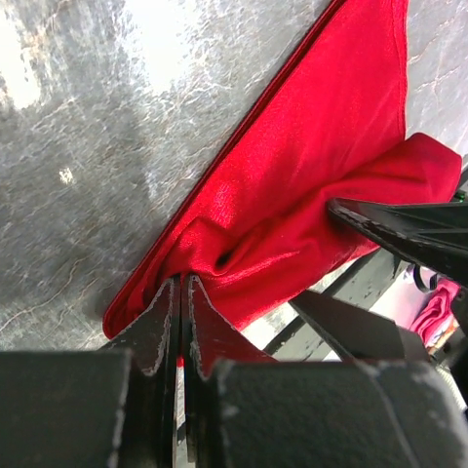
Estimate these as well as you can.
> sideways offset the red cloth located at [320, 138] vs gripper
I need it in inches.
Right 2.5 inches
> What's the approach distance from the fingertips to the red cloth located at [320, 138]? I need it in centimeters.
6.7 centimeters
